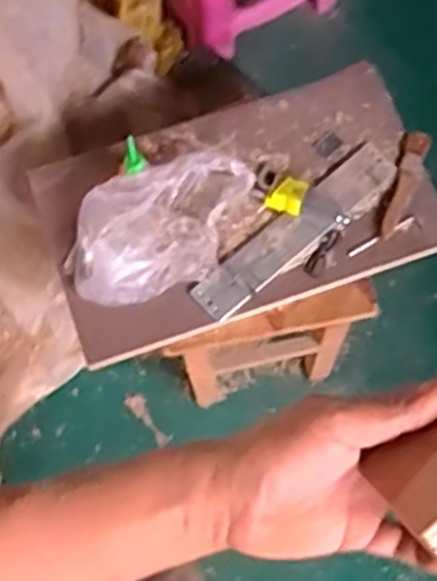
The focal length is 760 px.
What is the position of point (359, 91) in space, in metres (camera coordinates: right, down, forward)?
(0.207, -0.289, 1.119)

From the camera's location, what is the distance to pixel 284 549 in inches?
15.16

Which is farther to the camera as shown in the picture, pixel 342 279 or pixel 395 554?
pixel 342 279

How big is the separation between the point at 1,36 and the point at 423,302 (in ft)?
2.883

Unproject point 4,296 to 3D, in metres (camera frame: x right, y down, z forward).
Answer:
(-0.359, 0.011, 1.311)

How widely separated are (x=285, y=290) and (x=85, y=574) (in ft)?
2.215

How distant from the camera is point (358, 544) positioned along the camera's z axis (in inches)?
15.98

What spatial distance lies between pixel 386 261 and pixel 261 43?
84.5cm

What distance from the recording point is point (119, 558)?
1.255 feet

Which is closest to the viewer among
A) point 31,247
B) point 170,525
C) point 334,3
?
point 170,525

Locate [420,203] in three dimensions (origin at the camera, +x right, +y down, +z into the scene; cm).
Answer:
(28.0, -12.1, 104.5)

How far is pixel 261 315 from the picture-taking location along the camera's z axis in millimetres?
1020

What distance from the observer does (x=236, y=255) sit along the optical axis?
3.405 feet

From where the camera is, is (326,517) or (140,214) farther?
(140,214)

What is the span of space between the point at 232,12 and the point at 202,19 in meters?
0.067

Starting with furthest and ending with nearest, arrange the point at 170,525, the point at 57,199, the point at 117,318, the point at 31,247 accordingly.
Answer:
the point at 31,247 → the point at 57,199 → the point at 117,318 → the point at 170,525

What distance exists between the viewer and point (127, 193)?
1023 mm

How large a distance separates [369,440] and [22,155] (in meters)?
0.972

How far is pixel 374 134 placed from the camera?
1088mm

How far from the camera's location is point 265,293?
1.021 metres

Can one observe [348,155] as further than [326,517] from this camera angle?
Yes

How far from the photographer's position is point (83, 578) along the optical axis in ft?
1.259

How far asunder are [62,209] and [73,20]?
0.403 meters
